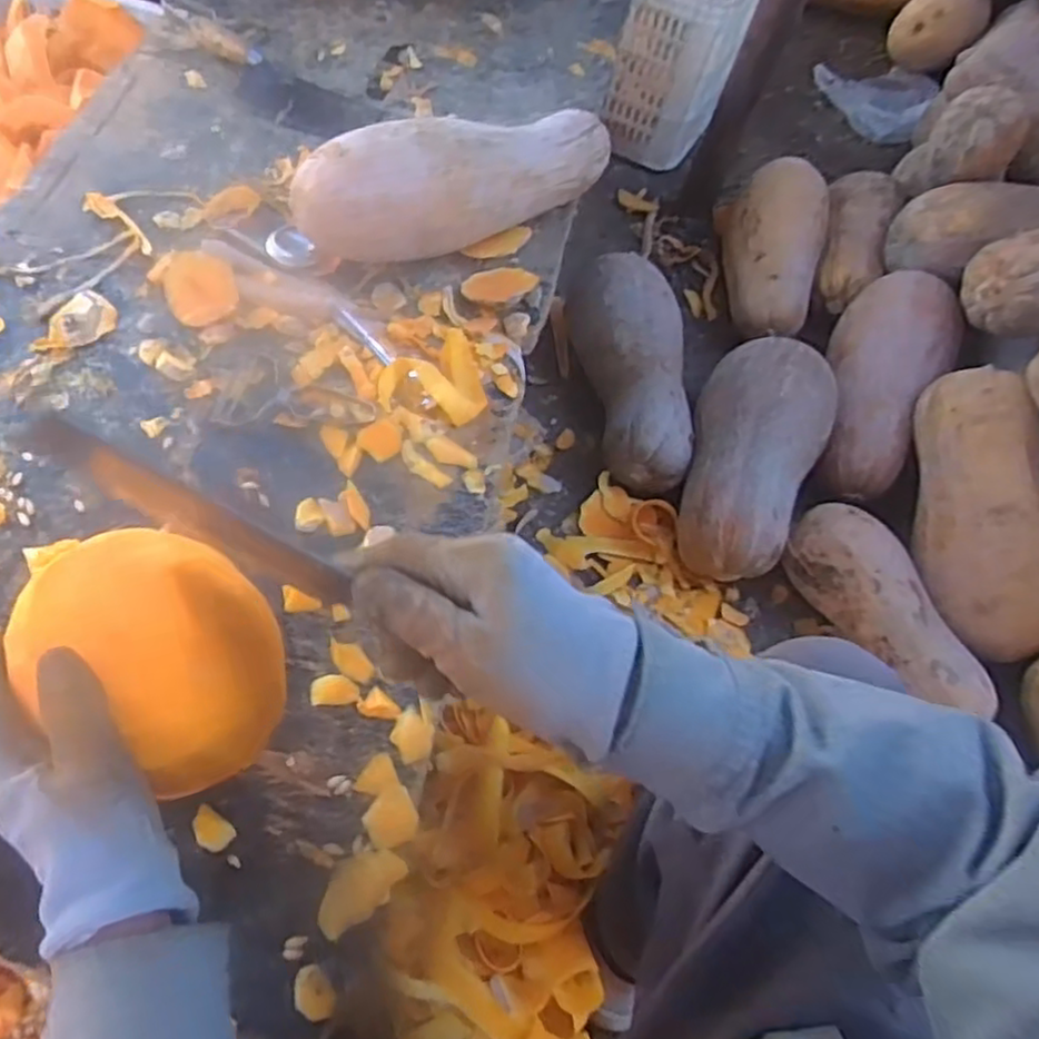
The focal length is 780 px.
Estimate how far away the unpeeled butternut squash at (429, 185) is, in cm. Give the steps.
Endpoints: (288, 196), (607, 167)
Physical size ≈ 33.1 cm
Size in pixels = √((607 − 288)² + (196 − 167)²) = 320 px
Depth = focal length × physical size / size in pixels = 780 × 33.1 / 320 = 80.7 cm
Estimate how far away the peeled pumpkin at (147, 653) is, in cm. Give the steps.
Endpoints: (4, 663), (285, 663)
Physical size ≈ 15.2 cm
Size in pixels = 285 − 4 = 281 px
Depth = focal length × physical size / size in pixels = 780 × 15.2 / 281 = 42.2 cm
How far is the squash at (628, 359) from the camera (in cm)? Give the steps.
Endpoints: (604, 253), (671, 490)
Physical size ≈ 34.9 cm
Size in pixels = √((671 − 604)² + (490 − 253)²) = 246 px
Depth = focal length × physical size / size in pixels = 780 × 34.9 / 246 = 110.7 cm
